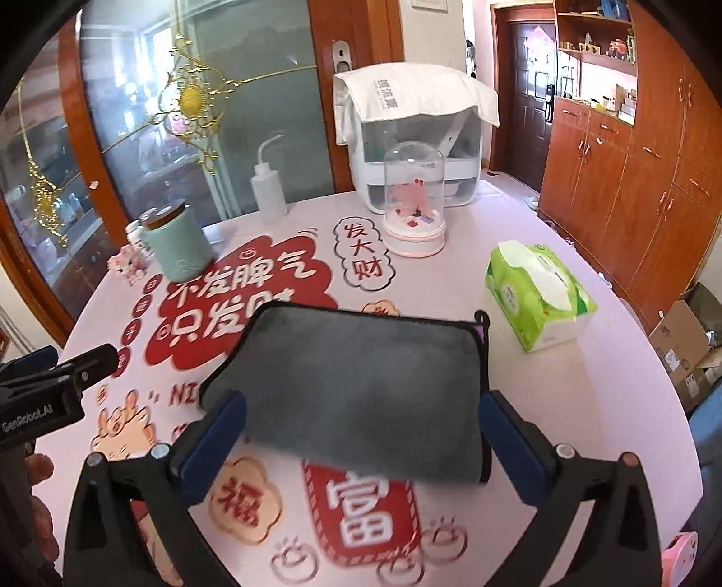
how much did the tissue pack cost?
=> can't tell from the photo
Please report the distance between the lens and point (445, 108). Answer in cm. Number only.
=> 35.5
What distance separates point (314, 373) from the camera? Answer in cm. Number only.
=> 29.5
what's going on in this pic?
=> A two-jawed gripper is positioned over a dark grey cloth with black edging, lying on a table with a pink cover printed with red Chinese characters, inside a home.
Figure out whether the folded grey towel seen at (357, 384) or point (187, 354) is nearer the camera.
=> folded grey towel seen at (357, 384)
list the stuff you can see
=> grey cloth, tissue pack, green canister, white squeeze bottle, clear dome, white cloth over a clear box, table, wooden cabinets, cardboard box, gripper
